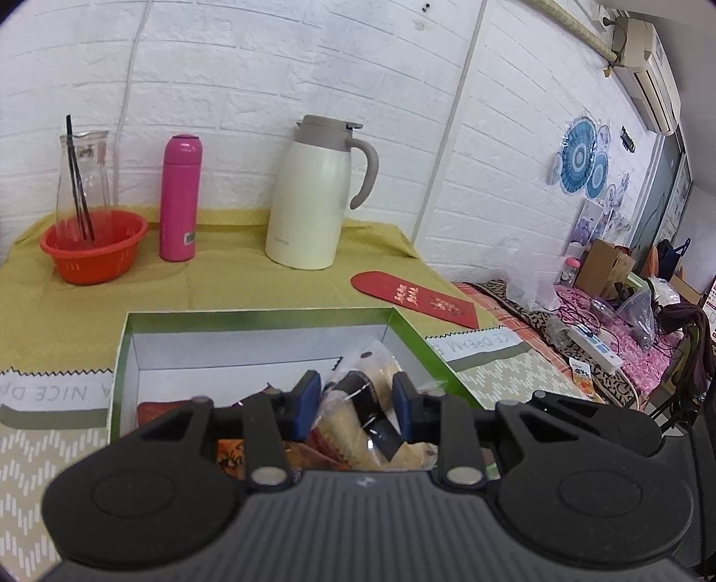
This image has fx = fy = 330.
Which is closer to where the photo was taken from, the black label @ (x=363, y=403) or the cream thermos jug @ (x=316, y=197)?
black label
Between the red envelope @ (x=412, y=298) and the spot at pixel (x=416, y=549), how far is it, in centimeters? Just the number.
53.6
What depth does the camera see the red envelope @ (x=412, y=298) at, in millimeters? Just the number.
571
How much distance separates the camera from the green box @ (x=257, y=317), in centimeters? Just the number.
30.0
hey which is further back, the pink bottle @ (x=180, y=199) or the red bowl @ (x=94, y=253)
pink bottle
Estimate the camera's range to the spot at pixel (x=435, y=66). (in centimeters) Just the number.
59.6
